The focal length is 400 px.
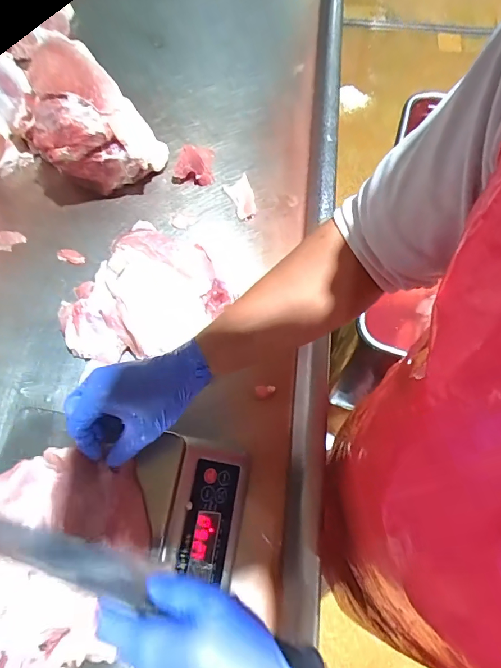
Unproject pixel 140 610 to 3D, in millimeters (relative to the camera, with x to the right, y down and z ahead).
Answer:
(-77, 194, 281)

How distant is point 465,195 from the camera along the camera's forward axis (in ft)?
0.793

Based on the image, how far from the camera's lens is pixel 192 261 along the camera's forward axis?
57.0 cm

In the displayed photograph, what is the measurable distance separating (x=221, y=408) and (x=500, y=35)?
0.529 m

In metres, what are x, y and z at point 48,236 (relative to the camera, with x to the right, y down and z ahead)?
(-0.323, -0.156, 0.641)

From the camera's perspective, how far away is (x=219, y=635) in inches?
9.61

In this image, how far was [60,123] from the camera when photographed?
21.41 inches

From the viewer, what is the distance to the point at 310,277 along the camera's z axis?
37.2cm

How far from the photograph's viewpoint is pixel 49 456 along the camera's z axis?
394 mm

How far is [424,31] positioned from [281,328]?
2.158 metres

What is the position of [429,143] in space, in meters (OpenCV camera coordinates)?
(0.120, -0.128, 0.270)

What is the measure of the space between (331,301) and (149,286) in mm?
281

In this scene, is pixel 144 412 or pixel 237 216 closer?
pixel 144 412

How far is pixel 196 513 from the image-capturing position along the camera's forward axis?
1.435ft

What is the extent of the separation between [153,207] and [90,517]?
1.563ft

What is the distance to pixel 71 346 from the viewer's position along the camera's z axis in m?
0.555

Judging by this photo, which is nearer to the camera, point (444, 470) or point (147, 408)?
point (444, 470)

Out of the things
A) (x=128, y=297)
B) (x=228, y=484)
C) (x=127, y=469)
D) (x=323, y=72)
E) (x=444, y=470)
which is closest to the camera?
(x=444, y=470)

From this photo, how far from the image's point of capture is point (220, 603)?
0.259m

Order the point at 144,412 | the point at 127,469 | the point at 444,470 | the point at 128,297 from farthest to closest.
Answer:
the point at 128,297 → the point at 127,469 → the point at 144,412 → the point at 444,470

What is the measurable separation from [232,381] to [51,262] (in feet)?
1.106

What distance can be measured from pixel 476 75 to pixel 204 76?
0.635m
